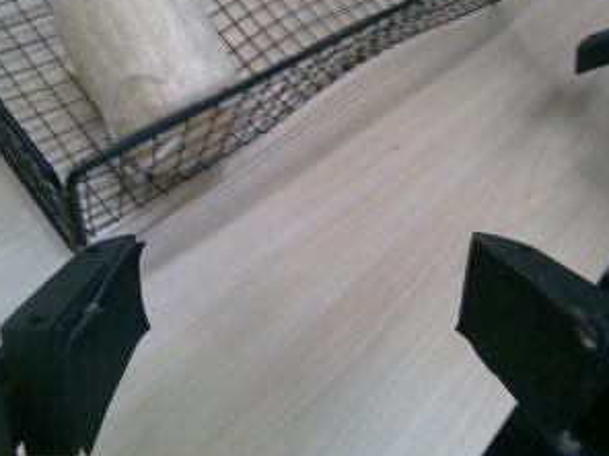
estimated 3D distance, the surface at column 583, row 255 to the surface at column 439, row 329 (inches): 5.2
the roll near column 142, row 56 depth from viewpoint (inches): 6.6
the surface at column 62, row 29 depth estimate (inches): 7.0
farther target (the surface at column 387, row 376, the surface at column 583, row 255): surface at column 583, row 255
the roll near column 142, row 56 distance from the surface at column 62, row 29 (inches): 1.8
the surface at column 356, row 146 vs the surface at column 605, row 243 nearer: surface at column 356, row 146
depth at the surface at column 439, row 329 (inches): 9.9
